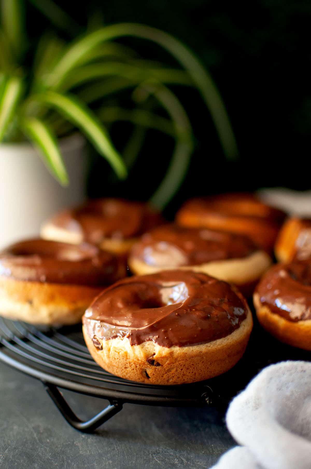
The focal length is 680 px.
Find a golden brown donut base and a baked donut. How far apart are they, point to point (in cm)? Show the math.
Golden brown donut base: pixel (171, 357), depth ≈ 30.6 cm
Baked donut: pixel (168, 328), depth ≈ 30.9 cm
Gap in the image plane ≈ 1.3 cm
Depth gap = 30.9 - 30.6 = 0.3 cm
Distance = √(gap in the image plane² + depth gap²) = √(1.3² + 0.3²) = 1.3 cm
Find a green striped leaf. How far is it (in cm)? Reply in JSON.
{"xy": [176, 52], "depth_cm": 49.4}
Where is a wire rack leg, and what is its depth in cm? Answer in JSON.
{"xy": [74, 417], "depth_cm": 32.0}
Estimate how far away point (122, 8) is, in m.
0.552
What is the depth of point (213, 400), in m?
0.303
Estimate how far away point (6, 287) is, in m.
0.374
